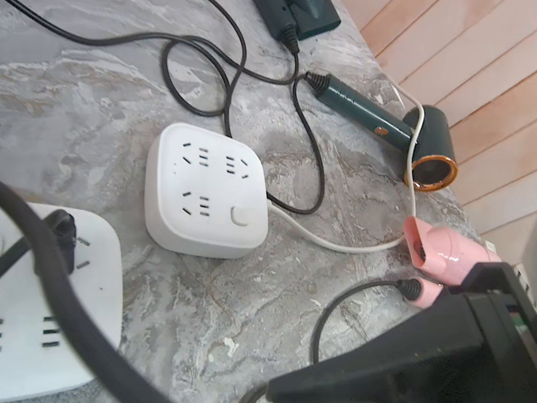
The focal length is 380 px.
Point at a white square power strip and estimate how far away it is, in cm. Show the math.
Location: (207, 213)
Opposite edges: (203, 256), (211, 132)
Apparent size = sqrt((211 - 203)**2 + (256 - 132)**2) = 124 px
Physical size ~ 9.8 cm
Depth = focal length * physical size / apparent size = 380 * 9.8 / 124 = 30.0 cm
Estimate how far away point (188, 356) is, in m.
0.27
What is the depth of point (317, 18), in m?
0.50
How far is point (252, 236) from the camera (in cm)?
30.9
